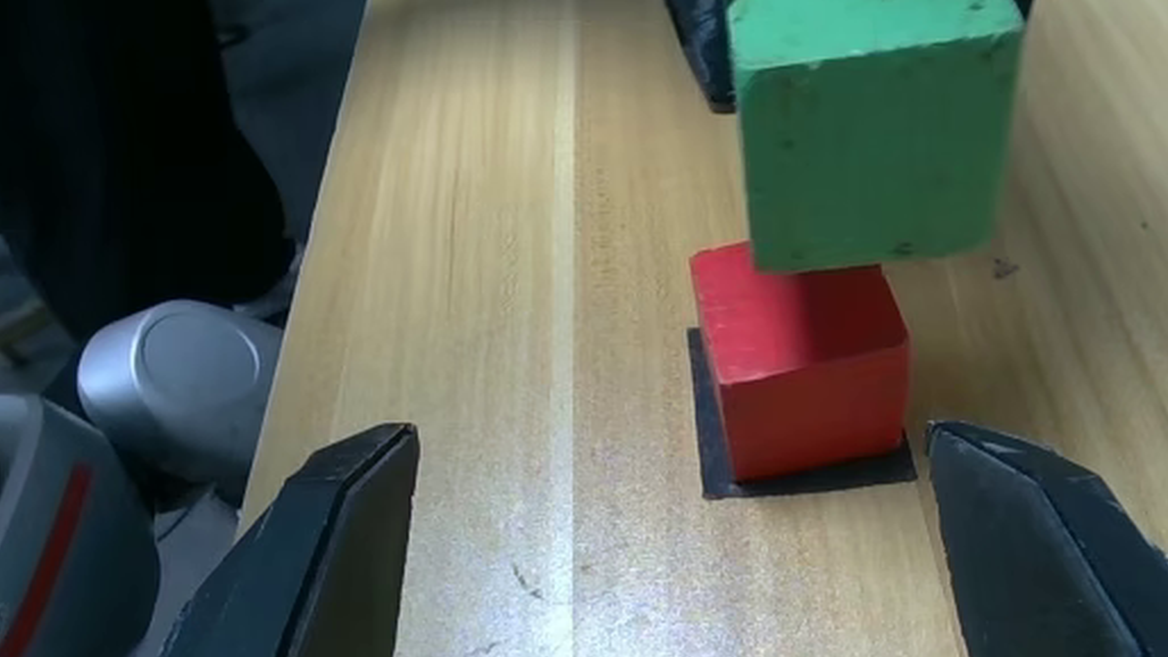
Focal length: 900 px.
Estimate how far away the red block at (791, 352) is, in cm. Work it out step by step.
Physical size ≈ 4.1 cm
Edge pixels: (711, 369), (905, 330)
Size in pixels = √((905 − 711)² + (369 − 330)²) = 198 px
Distance from the camera = focal length × physical size ÷ size in pixels = 900 × 4.1 ÷ 198 = 18.6 cm
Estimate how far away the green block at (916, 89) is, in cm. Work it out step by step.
Physical size ≈ 4.0 cm
Edge pixels: (739, 107), (1017, 79)
Size in pixels = √((1017 − 739)² + (107 − 79)²) = 279 px
Distance from the camera = focal length × physical size ÷ size in pixels = 900 × 4.0 ÷ 279 = 12.9 cm
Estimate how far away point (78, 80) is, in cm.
68.6
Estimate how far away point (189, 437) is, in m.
0.449
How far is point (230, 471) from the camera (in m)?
0.466
